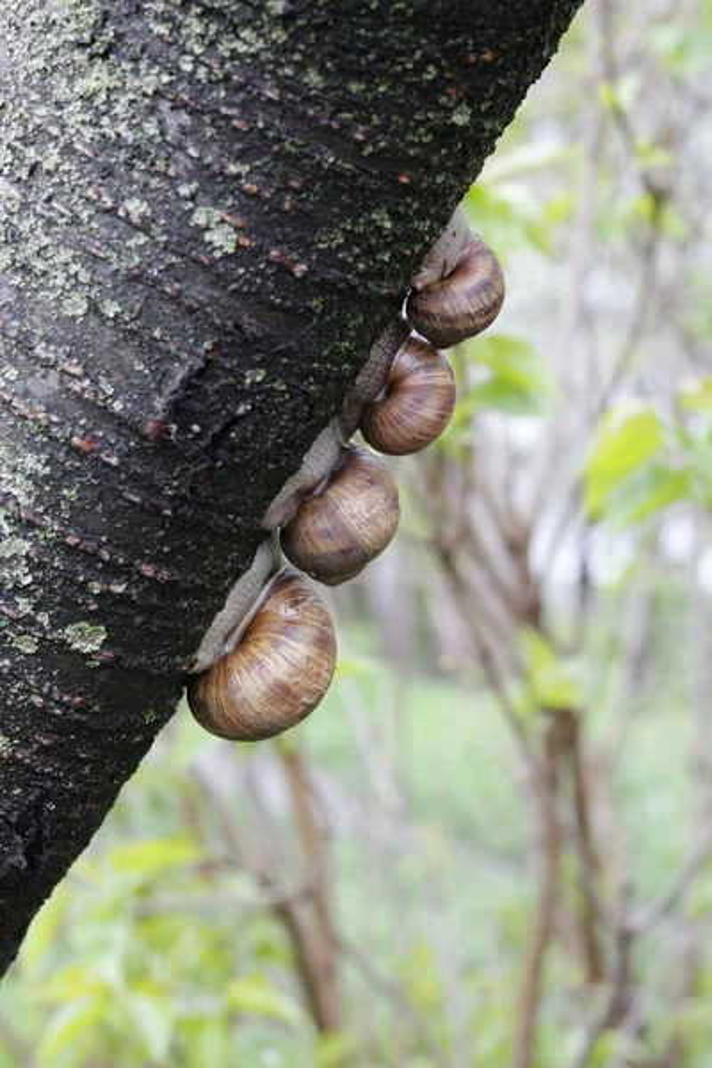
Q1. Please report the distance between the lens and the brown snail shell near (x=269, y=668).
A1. ~42.4 cm

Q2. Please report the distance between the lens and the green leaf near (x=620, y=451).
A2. ~64.8 cm

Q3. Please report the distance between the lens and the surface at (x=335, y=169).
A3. ~34.2 cm

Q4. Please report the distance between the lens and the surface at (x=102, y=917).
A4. ~79.1 cm

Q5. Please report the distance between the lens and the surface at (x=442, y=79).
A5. ~33.6 cm

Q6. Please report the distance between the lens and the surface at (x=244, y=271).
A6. ~34.9 cm

